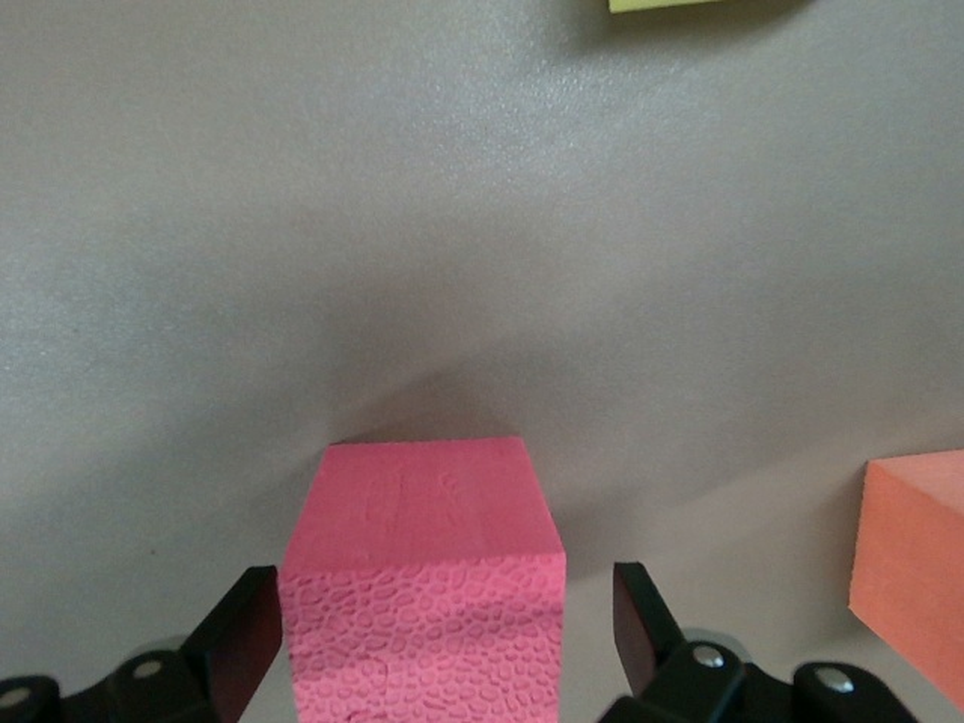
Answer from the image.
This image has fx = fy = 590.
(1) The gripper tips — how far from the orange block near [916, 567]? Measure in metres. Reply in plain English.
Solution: The distance from the fingertips to the orange block near [916, 567] is 0.146 metres.
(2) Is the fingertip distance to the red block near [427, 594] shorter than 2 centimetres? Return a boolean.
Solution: false
